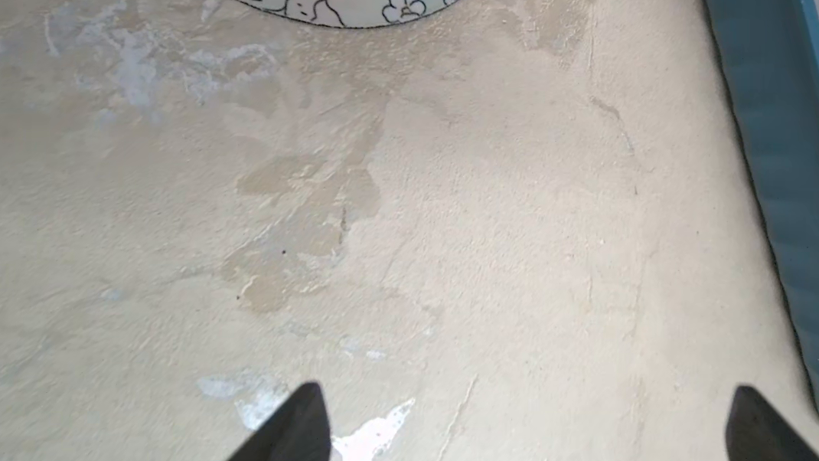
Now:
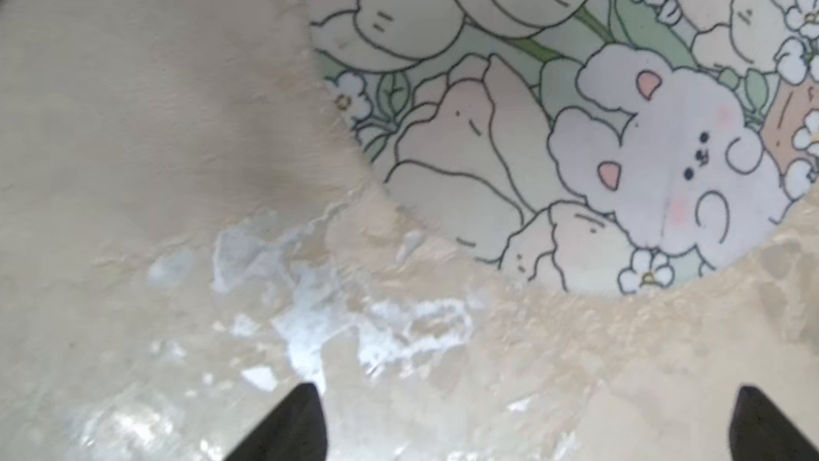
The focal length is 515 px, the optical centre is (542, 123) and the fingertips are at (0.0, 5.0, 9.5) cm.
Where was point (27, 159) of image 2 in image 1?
out of view
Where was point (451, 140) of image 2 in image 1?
out of view
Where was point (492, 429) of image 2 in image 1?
[313, 135]
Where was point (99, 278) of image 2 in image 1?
out of view
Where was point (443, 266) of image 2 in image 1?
[241, 21]
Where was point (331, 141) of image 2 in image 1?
out of view
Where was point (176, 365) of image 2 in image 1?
[32, 118]
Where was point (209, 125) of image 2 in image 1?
out of view
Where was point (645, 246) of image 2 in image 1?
out of view
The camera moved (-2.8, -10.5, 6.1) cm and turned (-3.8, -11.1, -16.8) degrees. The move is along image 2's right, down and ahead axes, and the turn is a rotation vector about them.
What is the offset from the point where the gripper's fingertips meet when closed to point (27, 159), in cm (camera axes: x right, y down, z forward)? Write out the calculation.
Same point in image 1: out of view, so can't triangulate
Depth by eye ≈ 10.9 cm
Right of the camera = (x - centre x) · depth / focal length = (27 - 542) · 10.9 / 515 = -10.9 cm
Down from the camera = (y - centre y) · depth / focal length = (159 - 123) · 10.9 / 515 = 0.8 cm
From the fingertips = (right, down, depth) - fingertips = (-10.9, 0.8, 10.9) - (0.0, 5.0, 9.5) = (-10.9, -4.2, 1.4) cm
If I closed now, would that point be between the fingertips? no
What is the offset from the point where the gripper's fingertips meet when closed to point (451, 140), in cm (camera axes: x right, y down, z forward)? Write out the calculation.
Same point in image 1: out of view, so can't triangulate
Depth by eye ≈ 13.1 cm
Right of the camera = (x - centre x) · depth / focal length = (451 - 542) · 13.1 / 515 = -2.3 cm
Down from the camera = (y - centre y) · depth / focal length = (140 - 123) · 13.1 / 515 = 0.4 cm
From the fingertips = (right, down, depth) - fingertips = (-2.3, 0.4, 13.1) - (0.0, 5.0, 9.5) = (-2.3, -4.6, 3.6) cm
If I closed now, would that point be between the fingertips? no
